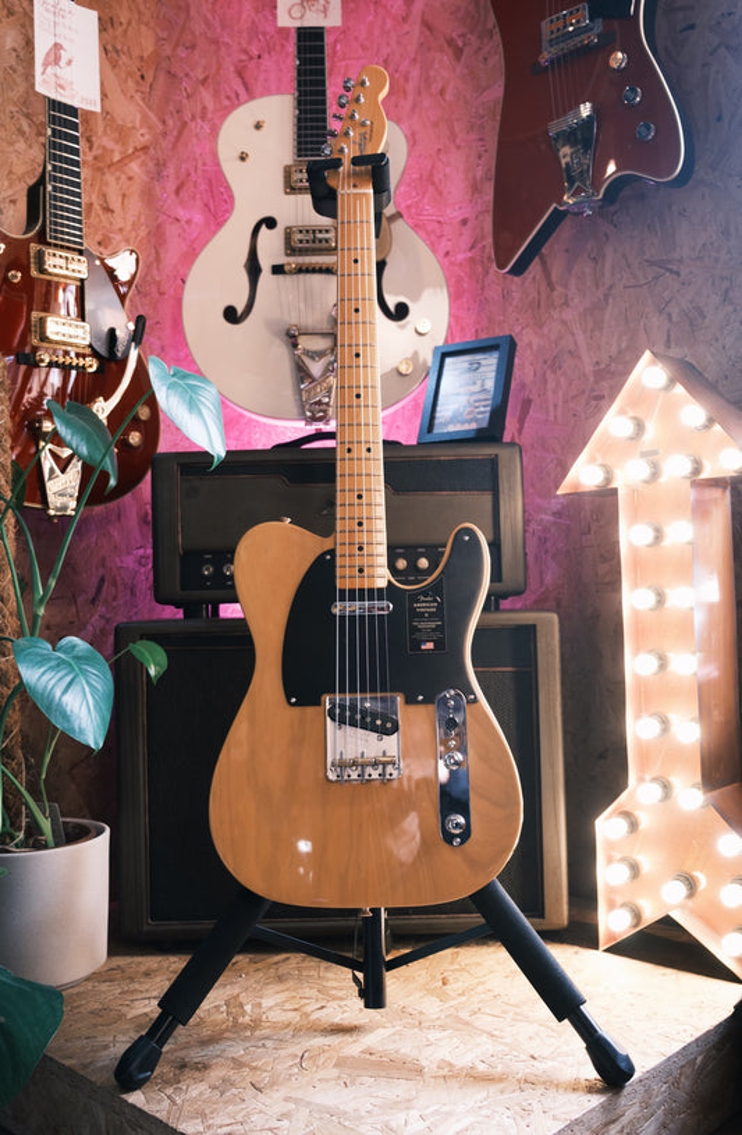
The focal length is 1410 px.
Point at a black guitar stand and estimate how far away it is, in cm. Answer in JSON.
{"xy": [369, 976], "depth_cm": 167.9}
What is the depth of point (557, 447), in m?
2.318
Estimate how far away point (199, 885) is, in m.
1.929
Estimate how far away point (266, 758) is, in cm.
163.3
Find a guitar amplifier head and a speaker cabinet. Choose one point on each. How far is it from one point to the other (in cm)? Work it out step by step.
Guitar amplifier head: at (311, 506), depth ~ 195.9 cm
Speaker cabinet: at (195, 741), depth ~ 194.3 cm
Gap across the image ~ 36.2 cm
Depth gap = 195.9 - 194.3 = 1.6 cm
Distance = sqrt(gap across the image**2 + depth gap**2) = sqrt(36.2**2 + 1.6**2) = 36.2 cm
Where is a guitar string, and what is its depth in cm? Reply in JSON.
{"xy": [361, 453], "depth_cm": 171.6}
